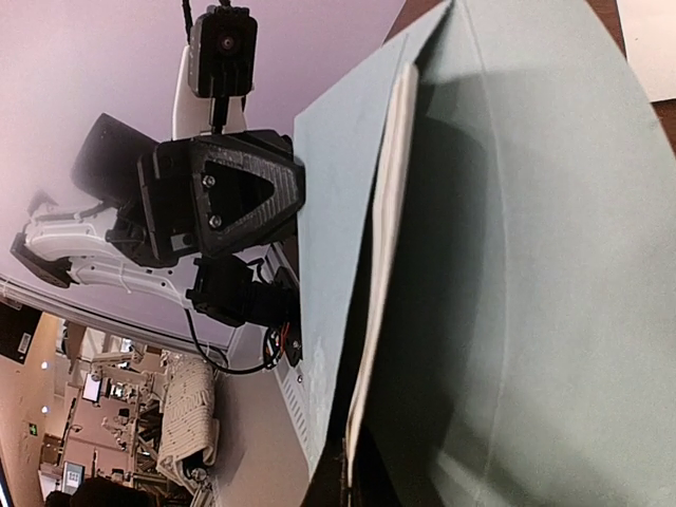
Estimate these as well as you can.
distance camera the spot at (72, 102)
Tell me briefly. Maybe 46.8 cm.
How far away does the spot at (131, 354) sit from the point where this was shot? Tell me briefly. Roughly 111.7 cm from the viewpoint.
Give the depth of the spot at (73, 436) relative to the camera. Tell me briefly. Looks like 254.1 cm.
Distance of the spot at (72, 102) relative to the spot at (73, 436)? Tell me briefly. Roughly 370.4 cm in a straight line.
